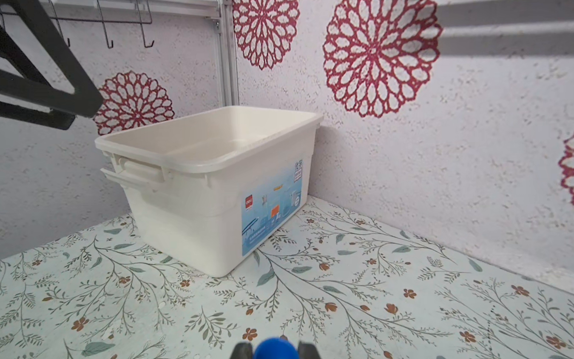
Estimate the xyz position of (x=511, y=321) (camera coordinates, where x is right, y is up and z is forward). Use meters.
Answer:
(0.262, -0.157, 0.336)

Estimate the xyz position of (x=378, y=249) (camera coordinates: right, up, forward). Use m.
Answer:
(0.147, -0.107, 0.461)

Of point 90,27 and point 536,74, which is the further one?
point 90,27

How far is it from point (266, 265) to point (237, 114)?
342mm

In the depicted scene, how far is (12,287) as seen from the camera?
0.376 meters

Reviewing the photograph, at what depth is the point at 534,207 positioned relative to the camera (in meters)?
0.419

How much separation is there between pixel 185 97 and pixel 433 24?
0.525m

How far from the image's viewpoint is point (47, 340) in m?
0.303

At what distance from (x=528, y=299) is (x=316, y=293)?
0.269m

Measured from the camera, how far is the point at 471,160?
1.496 feet

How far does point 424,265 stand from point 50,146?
2.207ft

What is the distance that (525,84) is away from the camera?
395 millimetres

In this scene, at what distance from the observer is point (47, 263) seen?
1.390ft

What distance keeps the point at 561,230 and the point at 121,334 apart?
58.6cm

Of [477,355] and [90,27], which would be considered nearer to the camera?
[477,355]

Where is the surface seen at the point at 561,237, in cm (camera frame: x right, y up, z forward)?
(38.0, -7.7, 40.7)

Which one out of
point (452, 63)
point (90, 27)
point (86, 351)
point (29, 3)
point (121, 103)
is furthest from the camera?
point (121, 103)

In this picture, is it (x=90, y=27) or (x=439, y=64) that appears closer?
(x=439, y=64)

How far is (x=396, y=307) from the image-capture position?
35.3 cm

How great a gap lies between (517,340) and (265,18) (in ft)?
2.186

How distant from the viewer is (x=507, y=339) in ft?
1.030

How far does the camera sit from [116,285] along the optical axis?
0.383 metres

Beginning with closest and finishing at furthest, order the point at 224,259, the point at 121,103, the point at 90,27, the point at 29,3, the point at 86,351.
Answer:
the point at 29,3 → the point at 86,351 → the point at 224,259 → the point at 90,27 → the point at 121,103
